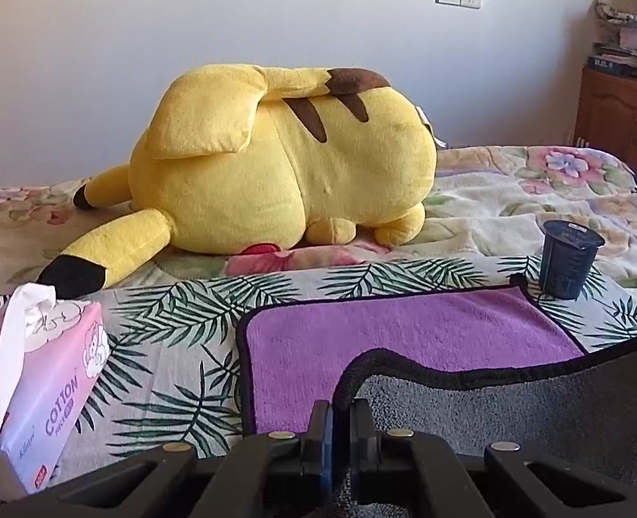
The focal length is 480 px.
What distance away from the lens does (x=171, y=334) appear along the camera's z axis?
1.229ft

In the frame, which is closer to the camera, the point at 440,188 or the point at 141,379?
the point at 141,379

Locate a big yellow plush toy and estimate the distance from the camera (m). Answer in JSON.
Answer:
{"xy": [276, 162], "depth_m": 0.531}

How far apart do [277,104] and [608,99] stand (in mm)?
1485

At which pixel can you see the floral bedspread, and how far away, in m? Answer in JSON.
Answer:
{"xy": [535, 201], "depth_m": 0.738}

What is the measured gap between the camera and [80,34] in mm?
1250

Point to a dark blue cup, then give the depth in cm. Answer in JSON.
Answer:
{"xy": [570, 259], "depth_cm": 42.3}

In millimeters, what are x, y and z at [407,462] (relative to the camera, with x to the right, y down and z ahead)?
(19, 43, 94)

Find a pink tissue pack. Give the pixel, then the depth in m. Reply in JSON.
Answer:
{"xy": [24, 370], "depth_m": 0.247}

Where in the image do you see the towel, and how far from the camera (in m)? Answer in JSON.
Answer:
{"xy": [405, 337], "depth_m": 0.375}

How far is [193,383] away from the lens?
32.6cm

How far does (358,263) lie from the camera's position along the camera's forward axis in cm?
53.7

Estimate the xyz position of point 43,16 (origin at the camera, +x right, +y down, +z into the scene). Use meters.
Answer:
(-0.863, -0.771, 1.186)

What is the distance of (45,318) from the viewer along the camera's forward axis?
0.289 meters

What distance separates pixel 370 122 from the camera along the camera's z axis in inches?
21.73

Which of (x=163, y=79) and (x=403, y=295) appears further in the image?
(x=163, y=79)

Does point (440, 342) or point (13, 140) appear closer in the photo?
point (440, 342)

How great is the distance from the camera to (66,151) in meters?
1.405

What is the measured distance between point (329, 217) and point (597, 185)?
0.591 m

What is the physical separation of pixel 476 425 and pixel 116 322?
310 mm

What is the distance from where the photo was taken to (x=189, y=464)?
0.282 feet

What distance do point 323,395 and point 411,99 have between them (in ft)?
4.660
